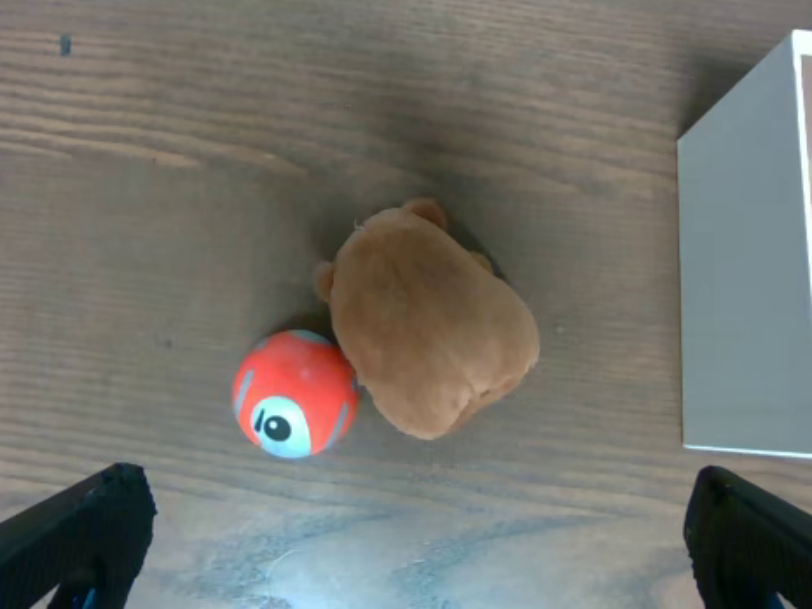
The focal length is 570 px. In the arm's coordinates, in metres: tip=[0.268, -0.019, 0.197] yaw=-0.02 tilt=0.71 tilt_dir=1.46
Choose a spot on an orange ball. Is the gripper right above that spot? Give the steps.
Orange ball: pixel (295, 396)
Going straight down, the gripper lands at: (378, 459)
Gap right in the picture ≈ -0.038 m
Gap up in the picture ≈ 0.027 m
Picture right, in the arm's axes = (cos(yaw), sin(yaw)) = (cos(-0.02), sin(-0.02)) = (1.000, -0.020)
Picture up, in the arm's axes = (-sin(yaw), cos(yaw)) = (0.020, 1.000)
Move = gap right × picture right + gap up × picture up = -0.038 × (1.000, -0.020) + 0.027 × (0.020, 1.000) = (-0.037, 0.028) m
Target = tip + move = (0.268, -0.019) + (-0.037, 0.028) = (0.231, 0.009) m
Length of the move = √((-0.037)² + 0.028²) = 0.046 m
Lined up (within 0.02 m)? 0.046 ≥ 0.02, so no
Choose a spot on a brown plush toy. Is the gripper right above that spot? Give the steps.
Brown plush toy: pixel (435, 330)
Going straight down, the gripper lands at: (378, 459)
Gap right in the picture ≈ 0.019 m
Gap up in the picture ≈ 0.052 m
Picture right, in the arm's axes = (cos(yaw), sin(yaw)) = (cos(-0.02), sin(-0.02)) = (1.000, -0.020)
Picture up, in the arm's axes = (-sin(yaw), cos(yaw)) = (0.020, 1.000)
Move = gap right × picture right + gap up × picture up = 0.019 × (1.000, -0.020) + 0.052 × (0.020, 1.000) = (0.020, 0.052) m
Target = tip + move = (0.268, -0.019) + (0.020, 0.052) = (0.288, 0.033) m
Length of the move = √(0.020² + 0.052²) = 0.056 m
Lined up (within 0.02 m)? 0.056 ≥ 0.02, so no
